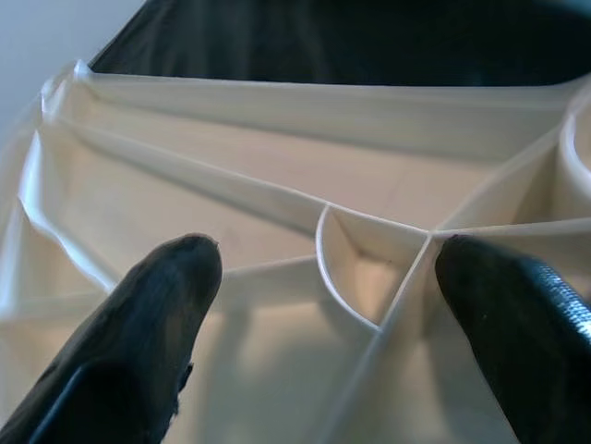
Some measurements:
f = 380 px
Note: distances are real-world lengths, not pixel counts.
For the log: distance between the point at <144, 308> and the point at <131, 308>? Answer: I'd say 2 millimetres.
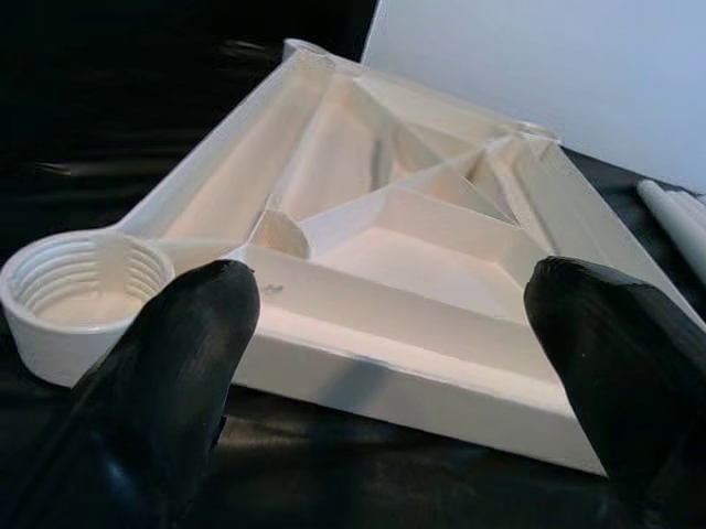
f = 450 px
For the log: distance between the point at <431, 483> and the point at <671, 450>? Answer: I'd say 128 millimetres.
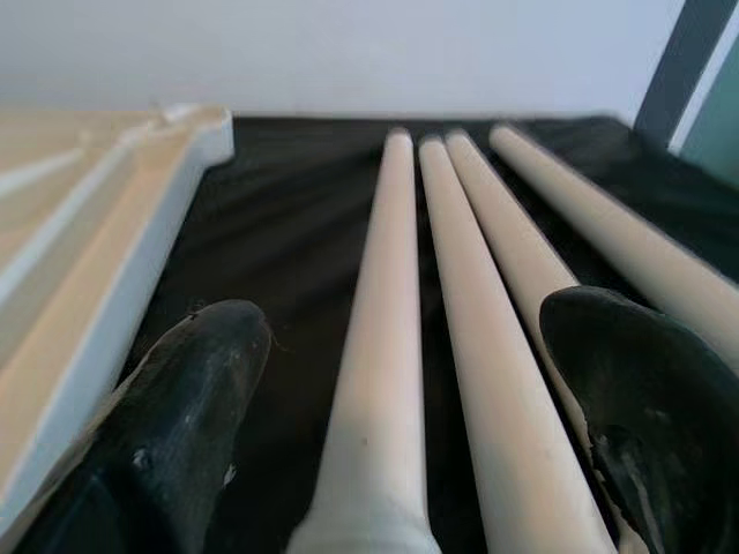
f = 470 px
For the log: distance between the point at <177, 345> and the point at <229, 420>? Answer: I'd say 15 millimetres.
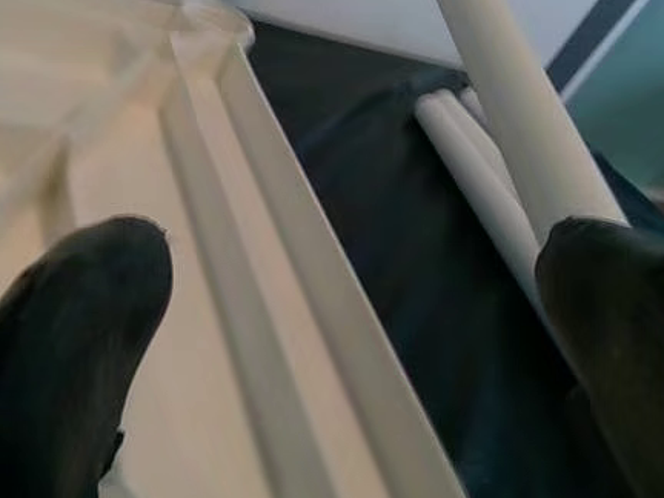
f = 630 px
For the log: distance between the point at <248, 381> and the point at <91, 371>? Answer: I'd say 180 millimetres.
